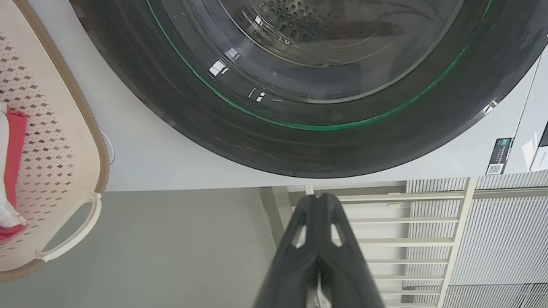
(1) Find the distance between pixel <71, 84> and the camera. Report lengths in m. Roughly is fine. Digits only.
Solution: 0.48
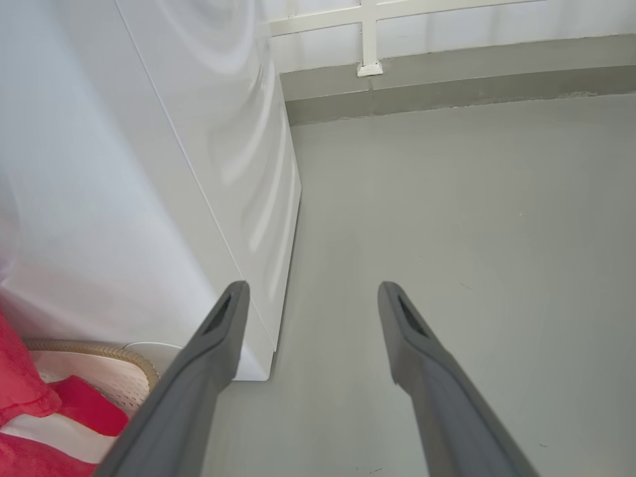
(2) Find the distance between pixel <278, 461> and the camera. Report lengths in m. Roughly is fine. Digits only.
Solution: 0.39
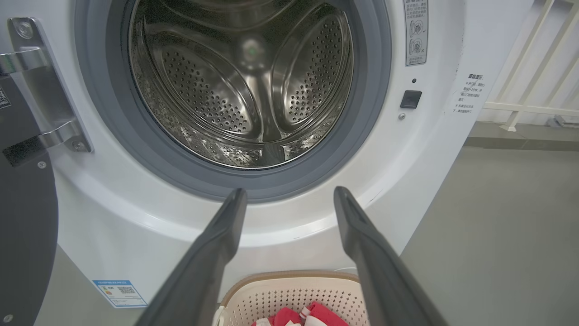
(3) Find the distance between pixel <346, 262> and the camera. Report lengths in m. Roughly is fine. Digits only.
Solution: 0.45
